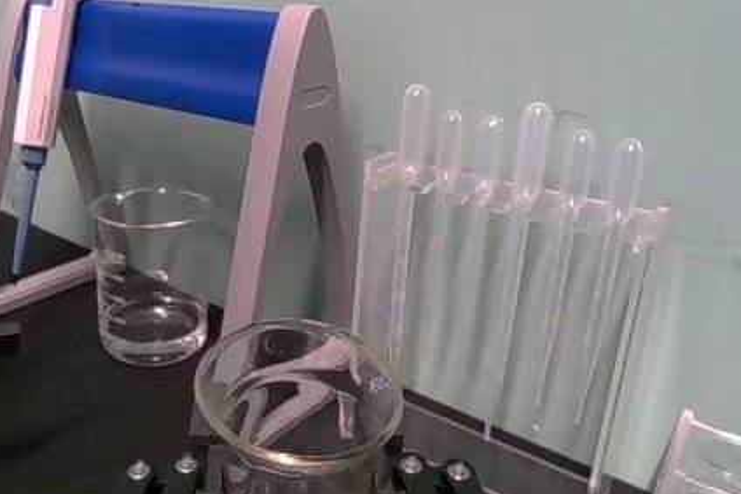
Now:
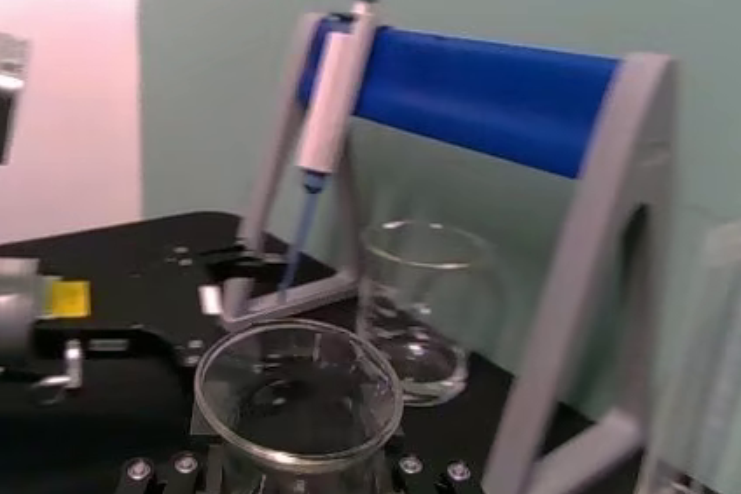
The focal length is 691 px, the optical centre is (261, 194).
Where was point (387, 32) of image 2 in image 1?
[90, 2]
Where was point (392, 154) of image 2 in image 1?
[129, 128]
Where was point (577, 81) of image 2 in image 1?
[249, 34]
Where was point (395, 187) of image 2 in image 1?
[136, 160]
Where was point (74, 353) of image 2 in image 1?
out of view
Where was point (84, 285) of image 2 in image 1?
out of view
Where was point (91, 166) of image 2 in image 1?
out of view
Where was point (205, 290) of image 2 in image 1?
out of view
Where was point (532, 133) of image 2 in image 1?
[217, 87]
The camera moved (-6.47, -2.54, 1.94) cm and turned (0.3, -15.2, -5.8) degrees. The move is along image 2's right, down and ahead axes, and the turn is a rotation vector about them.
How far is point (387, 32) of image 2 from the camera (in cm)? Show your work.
Same point in image 1: (90, 2)
Lens distortion: small
Corrected for the turn = (90, 2) rotated by (-0.3, 15.2, 5.8) degrees = (296, 4)
Parallax in x = 296 - 387 = -91 px
Pixels from centre = 296 - 261 = 35 px
Depth = (focal length × move right - pixels from centre × move ahead) / parallax = (691 × (-6.47) - 35 × 1.94) / (-91) = (-4470.77 - 67.9) / (-91) = -4538.67 / (-91) = 49.9 cm
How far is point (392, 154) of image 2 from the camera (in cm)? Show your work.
Same point in image 1: (129, 128)
Lens distortion: small
Corrected for the turn = (129, 128) rotated by (-0.3, 15.2, 5.8) degrees = (321, 129)
Parallax in x = 321 - 392 = -71 px
Pixels from centre = 321 - 261 = 60 px
Depth = (focal length × move right - pixels from centre × move ahead) / parallax = (691 × (-6.47) - 60 × 1.94) / (-71) = (-4470.77 - 116.4) / (-71) = -4587.17 / (-71) = 64.6 cm
